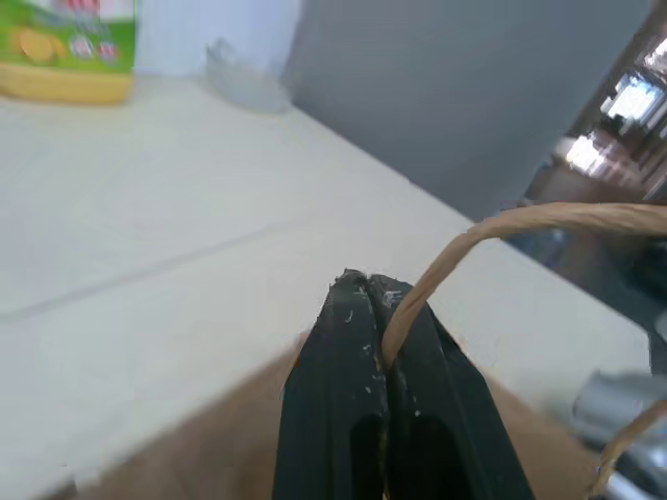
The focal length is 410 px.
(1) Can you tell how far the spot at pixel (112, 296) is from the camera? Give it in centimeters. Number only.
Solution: 28
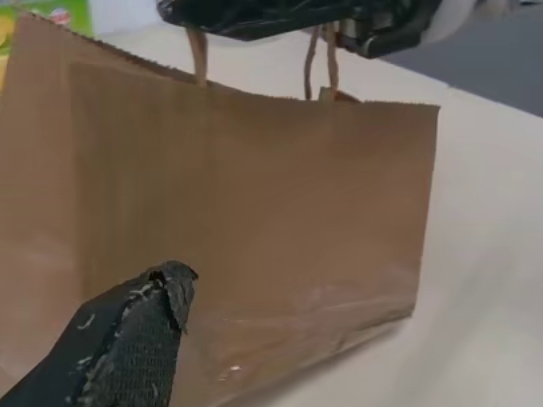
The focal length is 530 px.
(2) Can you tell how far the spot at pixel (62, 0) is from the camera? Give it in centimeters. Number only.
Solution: 55
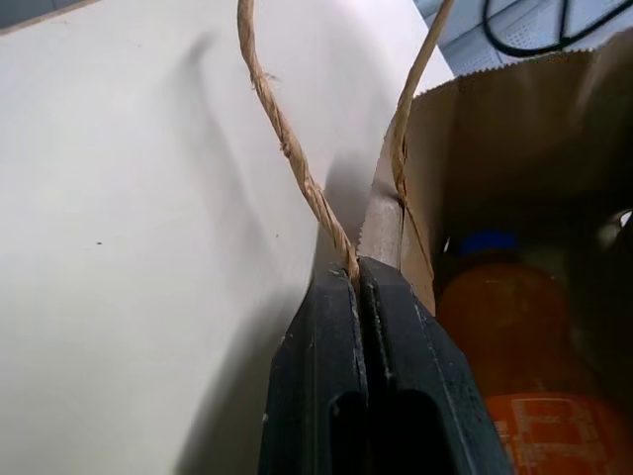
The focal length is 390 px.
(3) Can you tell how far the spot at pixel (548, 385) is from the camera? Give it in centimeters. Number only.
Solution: 12
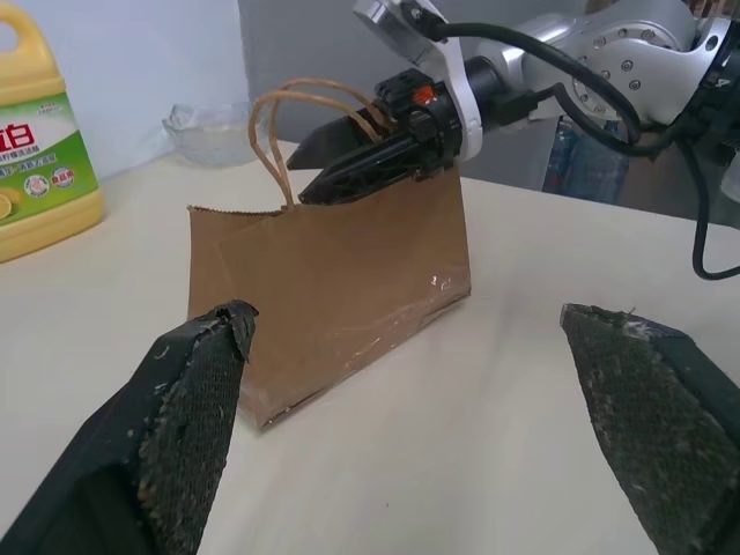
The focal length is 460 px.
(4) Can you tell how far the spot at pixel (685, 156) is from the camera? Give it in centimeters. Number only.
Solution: 25
